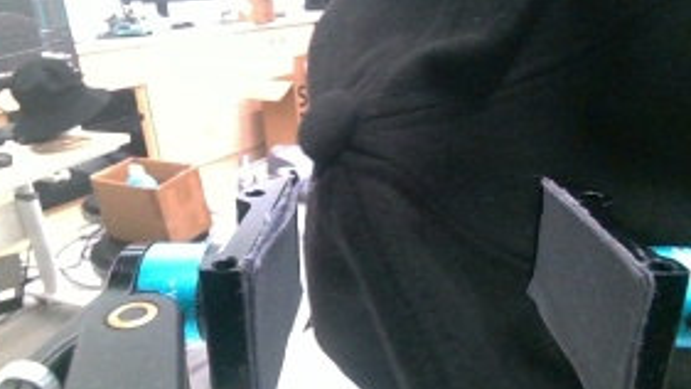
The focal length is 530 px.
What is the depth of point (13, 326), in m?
1.80
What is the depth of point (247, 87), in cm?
324.2
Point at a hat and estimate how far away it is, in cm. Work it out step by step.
Pixel: (60, 102)
Endpoints: (55, 60), (63, 131)
Size in the image = sqrt((63 - 55)^2 + (131 - 60)^2) = 71 px
Real size ≈ 19.3 cm
Distance = focal length * real size / size in the image = 530 * 19.3 / 71 = 144.1 cm
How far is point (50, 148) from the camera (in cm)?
153.7
